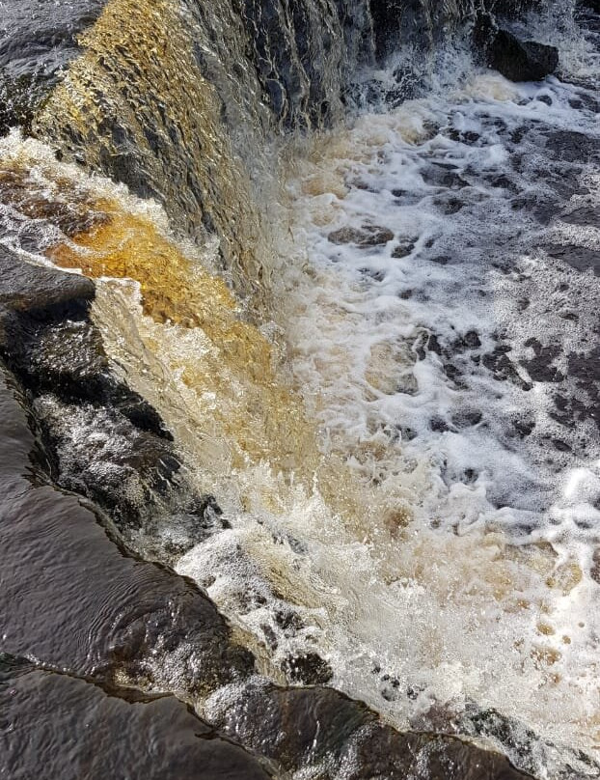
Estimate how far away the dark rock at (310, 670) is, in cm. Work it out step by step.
Opposite edges: (282, 668), (331, 668)
Physical size ≈ 17.4 cm
Apparent size = 331 - 282 = 49 px
Focal length ≈ 730 px
Depth = focal length · physical size / apparent size = 730 · 17.4 / 49 = 259.2 cm
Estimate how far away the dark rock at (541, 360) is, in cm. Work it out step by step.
Opposite edges: (535, 338), (535, 381)
Physical size ≈ 29.5 cm
Apparent size = 381 - 338 = 43 px
Depth = focal length · physical size / apparent size = 730 · 29.5 / 43 = 500.8 cm
